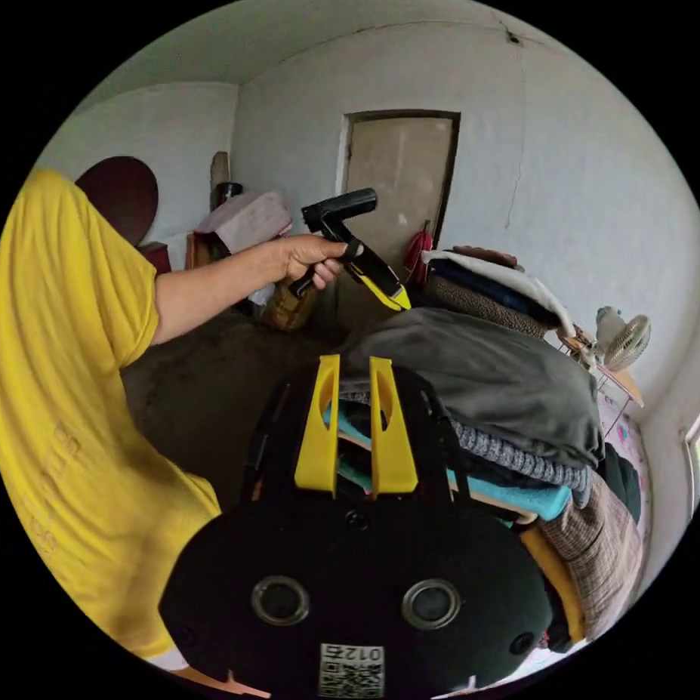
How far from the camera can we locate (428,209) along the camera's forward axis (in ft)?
5.201

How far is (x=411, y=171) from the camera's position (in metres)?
1.458

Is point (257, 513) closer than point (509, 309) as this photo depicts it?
Yes

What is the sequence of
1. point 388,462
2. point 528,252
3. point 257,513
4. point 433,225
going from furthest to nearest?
point 433,225, point 528,252, point 388,462, point 257,513

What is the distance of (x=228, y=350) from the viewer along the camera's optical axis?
2.074 meters

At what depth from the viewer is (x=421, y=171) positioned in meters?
1.414

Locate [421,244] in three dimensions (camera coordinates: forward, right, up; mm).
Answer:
(1724, 649, 965)

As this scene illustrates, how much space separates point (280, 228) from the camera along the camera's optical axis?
204.5 cm

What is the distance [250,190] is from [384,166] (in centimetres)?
187.5

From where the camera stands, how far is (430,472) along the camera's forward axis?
0.059 meters

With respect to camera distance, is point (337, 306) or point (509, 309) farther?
point (337, 306)

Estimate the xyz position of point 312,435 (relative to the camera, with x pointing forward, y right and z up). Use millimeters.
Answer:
(72, -14, -31)

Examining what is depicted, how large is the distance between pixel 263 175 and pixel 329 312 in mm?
2043

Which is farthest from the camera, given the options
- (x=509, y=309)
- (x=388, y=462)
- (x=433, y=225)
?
(x=433, y=225)

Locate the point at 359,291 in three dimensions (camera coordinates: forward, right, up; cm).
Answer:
(226.4, 9.8, 63.7)

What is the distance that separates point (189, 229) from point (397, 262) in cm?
262.3

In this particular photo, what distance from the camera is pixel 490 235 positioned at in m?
1.372

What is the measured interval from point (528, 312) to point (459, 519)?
0.760 metres

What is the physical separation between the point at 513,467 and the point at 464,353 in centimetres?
22.0

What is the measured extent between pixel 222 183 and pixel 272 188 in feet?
2.367

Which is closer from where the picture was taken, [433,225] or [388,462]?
[388,462]

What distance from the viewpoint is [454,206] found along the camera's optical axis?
142.5 centimetres

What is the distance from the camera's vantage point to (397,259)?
200.8cm
